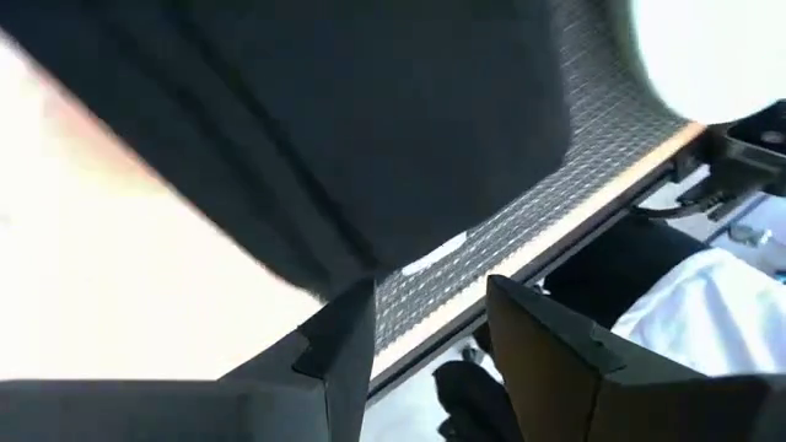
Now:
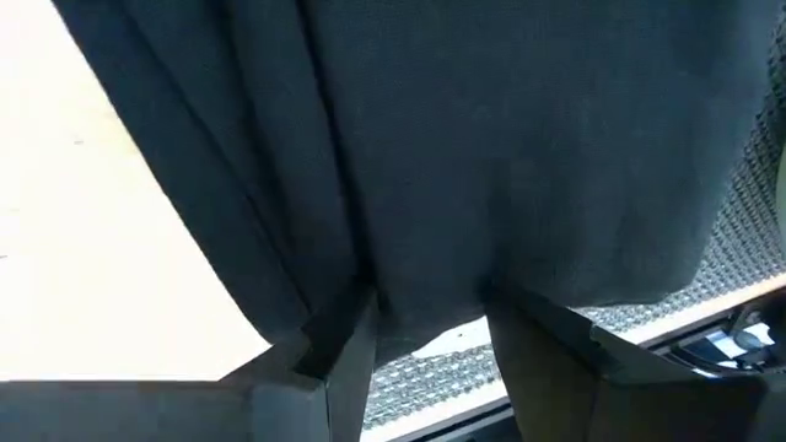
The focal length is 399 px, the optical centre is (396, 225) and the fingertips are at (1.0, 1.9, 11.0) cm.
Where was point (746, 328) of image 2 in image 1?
[692, 172]
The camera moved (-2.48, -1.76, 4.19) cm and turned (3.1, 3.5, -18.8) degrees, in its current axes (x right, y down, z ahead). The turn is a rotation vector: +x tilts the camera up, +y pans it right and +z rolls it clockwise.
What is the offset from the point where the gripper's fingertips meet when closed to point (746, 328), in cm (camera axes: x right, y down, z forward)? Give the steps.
In image 1: (692, 172)
Lens distortion: small
Corrected for the turn = (692, 172) rotated by (-3.1, -3.5, 18.8) degrees = (654, 285)
Disparity in x = 654 − 746 = -92 px
Pixels from centre = 654 − 396 = 258 px
Depth = (focal length × move right − pixels from centre × move ahead) ÷ disparity = (399 × (-2.48) − 258 × 4.19) ÷ (-92) = (-989.52 − 1081.02) ÷ (-92) = -2070.54 ÷ (-92) = 22.5 cm
Right of the camera ≈ 20.0 cm
Down from the camera ≈ 5.9 cm
Offset = (right, down, depth) − fingertips = (20.0, 5.9, 22.5) − (1.0, 1.9, 11.0) = (19.0, 4.0, 11.5) cm
If I closed now, would that point be between the fingertips? no
